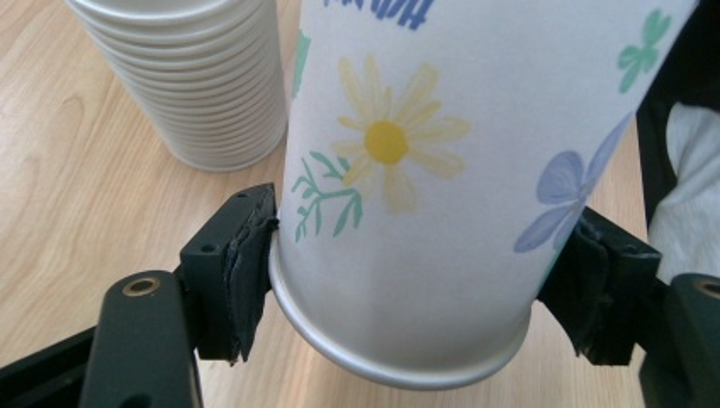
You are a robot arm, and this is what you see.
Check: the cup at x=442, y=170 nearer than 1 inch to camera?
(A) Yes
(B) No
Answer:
B
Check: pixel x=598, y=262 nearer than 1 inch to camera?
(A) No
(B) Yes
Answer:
A
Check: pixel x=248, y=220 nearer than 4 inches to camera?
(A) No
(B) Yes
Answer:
B
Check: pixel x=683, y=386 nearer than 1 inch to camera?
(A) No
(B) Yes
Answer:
A
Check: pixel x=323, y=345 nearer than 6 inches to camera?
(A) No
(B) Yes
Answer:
B
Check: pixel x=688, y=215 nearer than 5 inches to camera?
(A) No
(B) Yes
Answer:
A
